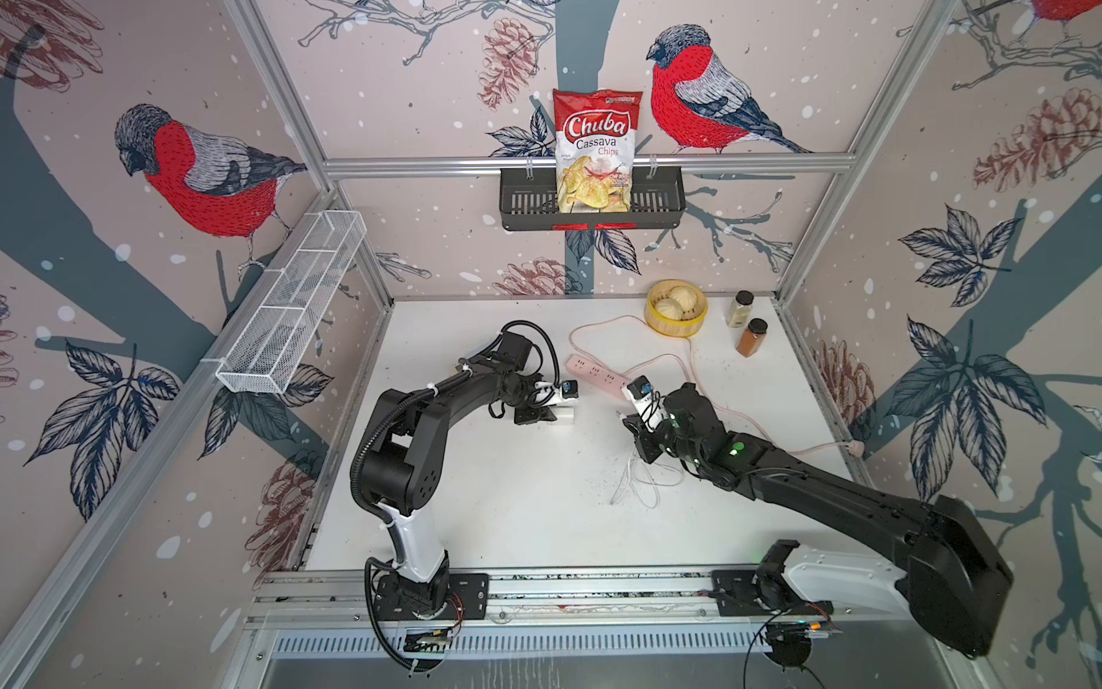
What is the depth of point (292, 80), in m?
0.818
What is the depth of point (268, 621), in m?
0.730
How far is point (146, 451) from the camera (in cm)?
54.5
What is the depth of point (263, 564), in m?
0.772
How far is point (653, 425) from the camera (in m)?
0.722
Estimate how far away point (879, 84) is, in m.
0.842
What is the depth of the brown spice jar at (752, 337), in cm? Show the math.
Endpoints: (742, 356), (763, 318)
Actual size ≈ 11.0 cm
Size in pixels = sqrt((763 - 742)^2 + (356 - 318)^2) = 43 px
Focal length ≈ 420 px
Depth = focal length * actual size / size in pixels = 420 * 11.0 / 43 = 107.4 cm
